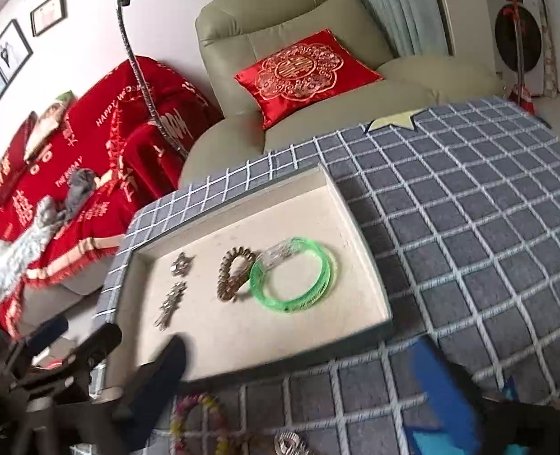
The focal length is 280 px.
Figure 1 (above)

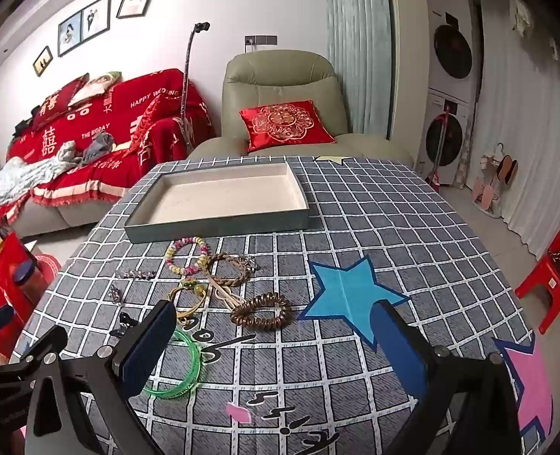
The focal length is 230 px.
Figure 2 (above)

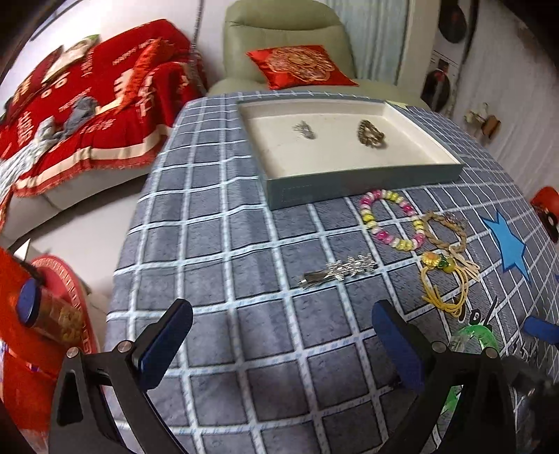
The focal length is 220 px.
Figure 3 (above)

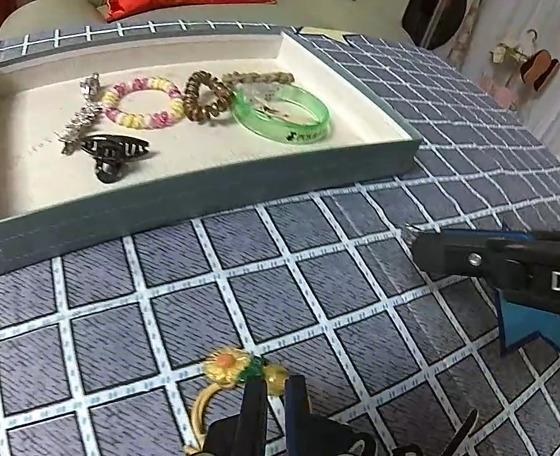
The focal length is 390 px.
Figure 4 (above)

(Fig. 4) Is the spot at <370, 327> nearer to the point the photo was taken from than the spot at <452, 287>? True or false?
true
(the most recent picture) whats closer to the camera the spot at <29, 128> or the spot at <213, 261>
Pretty sure it's the spot at <213, 261>.
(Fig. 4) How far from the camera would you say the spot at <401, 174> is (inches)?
Close to 11.6 in.
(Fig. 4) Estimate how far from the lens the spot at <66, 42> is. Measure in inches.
14.7 in, roughly.
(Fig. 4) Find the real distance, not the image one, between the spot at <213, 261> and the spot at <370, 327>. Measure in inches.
Estimated: 3.4 in.
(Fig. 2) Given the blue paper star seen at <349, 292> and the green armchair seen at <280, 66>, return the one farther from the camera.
The farther one is the green armchair.
